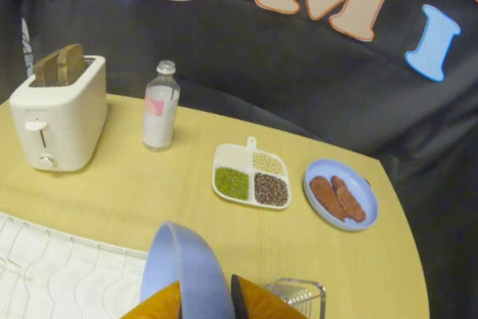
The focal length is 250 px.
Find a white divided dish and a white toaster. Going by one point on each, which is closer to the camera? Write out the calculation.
White divided dish: pixel (232, 156), depth ≈ 50.6 cm
White toaster: pixel (57, 112), depth ≈ 30.2 cm
Compare the depths: 30.2 < 50.6
Closer: white toaster
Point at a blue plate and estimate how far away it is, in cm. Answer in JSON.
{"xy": [324, 167], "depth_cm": 54.6}
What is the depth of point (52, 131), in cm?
32.3
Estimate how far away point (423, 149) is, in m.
0.659
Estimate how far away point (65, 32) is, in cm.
56.2
